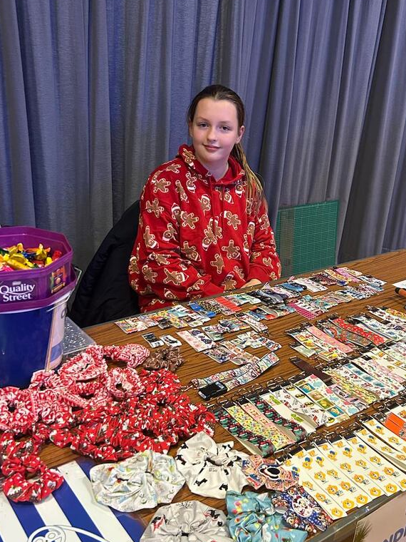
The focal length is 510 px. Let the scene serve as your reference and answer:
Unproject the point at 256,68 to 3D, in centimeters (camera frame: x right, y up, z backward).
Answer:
(28, 105, -259)

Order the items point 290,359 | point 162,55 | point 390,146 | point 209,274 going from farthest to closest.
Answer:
point 390,146, point 162,55, point 209,274, point 290,359

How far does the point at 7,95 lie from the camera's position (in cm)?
190

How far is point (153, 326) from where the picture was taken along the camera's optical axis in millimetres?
1281

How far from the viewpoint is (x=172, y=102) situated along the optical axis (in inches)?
91.8

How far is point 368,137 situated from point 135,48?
175cm

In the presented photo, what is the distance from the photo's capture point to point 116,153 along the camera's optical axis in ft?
7.57

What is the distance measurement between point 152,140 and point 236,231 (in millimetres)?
756

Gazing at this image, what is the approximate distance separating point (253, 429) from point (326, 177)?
2380 mm

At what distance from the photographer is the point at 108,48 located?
210cm

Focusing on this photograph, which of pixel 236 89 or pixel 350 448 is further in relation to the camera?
pixel 236 89

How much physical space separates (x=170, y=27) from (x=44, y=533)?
1986mm

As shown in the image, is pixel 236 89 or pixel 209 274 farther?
pixel 236 89

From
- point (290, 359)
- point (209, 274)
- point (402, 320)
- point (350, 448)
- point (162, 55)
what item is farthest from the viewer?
point (162, 55)

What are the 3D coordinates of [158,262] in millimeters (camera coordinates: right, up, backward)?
(-138, 29, -1606)

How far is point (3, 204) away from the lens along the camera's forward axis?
6.68ft

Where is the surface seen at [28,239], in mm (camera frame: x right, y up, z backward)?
(-361, 66, -1076)

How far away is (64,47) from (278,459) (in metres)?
1.72

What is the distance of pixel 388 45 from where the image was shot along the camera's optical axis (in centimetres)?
296

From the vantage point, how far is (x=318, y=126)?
293 centimetres

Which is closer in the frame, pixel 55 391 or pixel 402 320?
pixel 55 391

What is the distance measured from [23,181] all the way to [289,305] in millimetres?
1187

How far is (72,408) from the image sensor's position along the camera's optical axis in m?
0.96
